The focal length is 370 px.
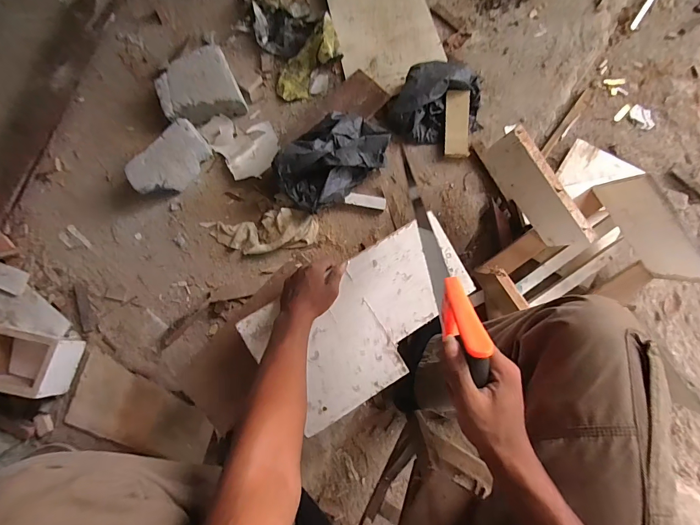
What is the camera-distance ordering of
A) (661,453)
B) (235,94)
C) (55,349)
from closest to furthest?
(661,453), (55,349), (235,94)

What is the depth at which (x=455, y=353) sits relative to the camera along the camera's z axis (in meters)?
0.351

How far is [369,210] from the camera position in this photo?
91.5 centimetres

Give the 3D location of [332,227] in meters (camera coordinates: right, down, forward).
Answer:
(-0.043, -0.090, 0.924)

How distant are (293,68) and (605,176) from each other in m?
0.850

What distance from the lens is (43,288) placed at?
3.081 feet

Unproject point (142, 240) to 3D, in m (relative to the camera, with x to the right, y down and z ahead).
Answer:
(-0.540, -0.059, 0.955)

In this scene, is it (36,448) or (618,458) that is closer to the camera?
(618,458)

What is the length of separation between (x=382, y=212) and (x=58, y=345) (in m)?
0.805

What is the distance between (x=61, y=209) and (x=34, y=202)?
65mm

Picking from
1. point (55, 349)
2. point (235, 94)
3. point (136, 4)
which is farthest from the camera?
point (136, 4)

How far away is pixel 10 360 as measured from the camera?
87.1cm

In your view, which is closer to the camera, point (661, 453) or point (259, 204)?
point (661, 453)

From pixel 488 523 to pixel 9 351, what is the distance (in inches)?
41.37

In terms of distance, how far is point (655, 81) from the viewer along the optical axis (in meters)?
0.963

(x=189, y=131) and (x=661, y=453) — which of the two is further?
(x=189, y=131)

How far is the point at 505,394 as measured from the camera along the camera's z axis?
0.353m

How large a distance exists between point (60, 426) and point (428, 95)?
1.187 m

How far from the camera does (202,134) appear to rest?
972 mm

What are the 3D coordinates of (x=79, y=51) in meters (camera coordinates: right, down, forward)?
(-0.779, -0.609, 1.037)

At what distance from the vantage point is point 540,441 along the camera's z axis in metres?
0.393

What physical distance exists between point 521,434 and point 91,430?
0.959m

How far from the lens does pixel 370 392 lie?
0.630m
